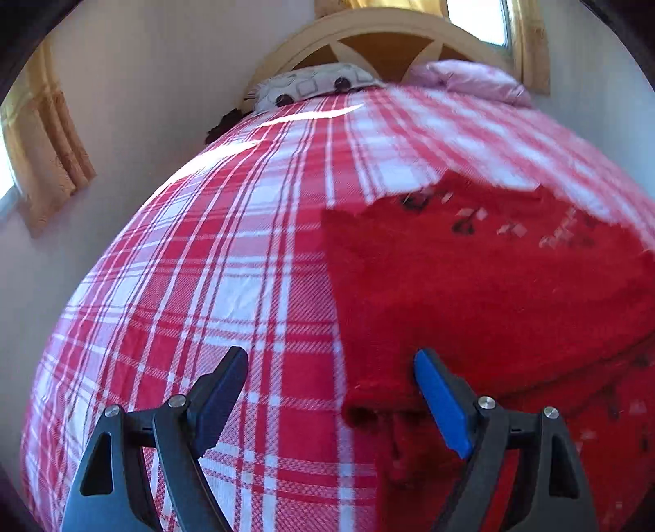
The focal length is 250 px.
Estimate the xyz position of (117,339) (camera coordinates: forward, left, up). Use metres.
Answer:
(0.177, 0.208, -0.056)

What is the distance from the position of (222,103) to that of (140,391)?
5.892ft

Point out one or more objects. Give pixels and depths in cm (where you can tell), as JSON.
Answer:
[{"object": "sweater", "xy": [491, 286], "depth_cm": 14.2}, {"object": "curtained window", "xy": [44, 163]}]

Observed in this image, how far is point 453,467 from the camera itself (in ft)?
0.277

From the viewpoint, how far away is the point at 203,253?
24.1cm

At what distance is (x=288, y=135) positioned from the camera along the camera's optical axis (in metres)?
0.501

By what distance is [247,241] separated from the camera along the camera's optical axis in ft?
0.795

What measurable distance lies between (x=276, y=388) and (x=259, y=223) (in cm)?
17.9

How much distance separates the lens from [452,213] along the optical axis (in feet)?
0.683

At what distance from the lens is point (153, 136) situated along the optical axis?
3.555ft

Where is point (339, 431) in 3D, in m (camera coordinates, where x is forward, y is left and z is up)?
(0.120, -0.005, -0.081)

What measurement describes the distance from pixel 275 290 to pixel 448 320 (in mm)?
130

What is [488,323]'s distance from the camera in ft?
0.402

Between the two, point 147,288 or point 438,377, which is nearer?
point 438,377

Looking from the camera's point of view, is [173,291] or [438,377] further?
[173,291]

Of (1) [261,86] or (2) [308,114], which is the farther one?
(1) [261,86]

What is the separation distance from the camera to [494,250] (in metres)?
0.171

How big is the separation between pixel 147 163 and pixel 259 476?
5.389 ft
